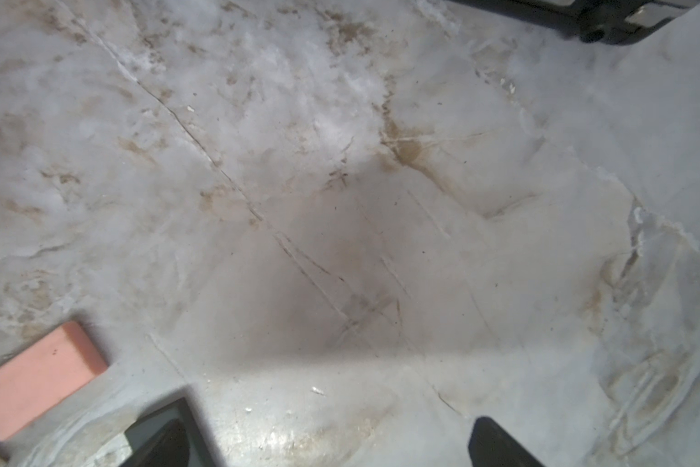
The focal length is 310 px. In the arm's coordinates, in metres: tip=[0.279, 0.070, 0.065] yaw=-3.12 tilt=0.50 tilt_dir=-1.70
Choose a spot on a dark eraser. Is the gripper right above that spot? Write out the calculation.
Dark eraser: pixel (202, 461)
Where the gripper would land: (324, 376)
Gap right in the image ≈ -0.054 m
Gap up in the image ≈ -0.030 m
Image right, in the arm's axes = (cos(yaw), sin(yaw)) = (cos(-3.12), sin(-3.12)) = (-1.000, -0.022)
Image up, in the arm's axes = (-sin(yaw), cos(yaw)) = (0.022, -1.000)
Move = gap right × image right + gap up × image up = -0.054 × (-1.000, -0.022) + (-0.030) × (0.022, -1.000) = (0.053, 0.031) m
Target = tip + move = (0.279, 0.070) + (0.053, 0.031) = (0.332, 0.101) m
Length of the move = √(0.053² + 0.031²) = 0.061 m
Lined up (within 0.02 m)? 0.061 ≥ 0.02, so no
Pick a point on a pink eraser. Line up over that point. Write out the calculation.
Pink eraser: pixel (37, 379)
Where the gripper would land: (324, 376)
Gap right in the image ≈ -0.120 m
Gap up in the image ≈ 0.006 m
Image right, in the arm's axes = (cos(yaw), sin(yaw)) = (cos(-3.12), sin(-3.12)) = (-1.000, -0.022)
Image up, in the arm's axes = (-sin(yaw), cos(yaw)) = (0.022, -1.000)
Move = gap right × image right + gap up × image up = -0.120 × (-1.000, -0.022) + 0.006 × (0.022, -1.000) = (0.120, -0.003) m
Target = tip + move = (0.279, 0.070) + (0.120, -0.003) = (0.399, 0.067) m
Length of the move = √(0.120² + (-0.003)²) = 0.120 m
Lined up before moving (within 0.02 m)? 0.120 ≥ 0.02, so no
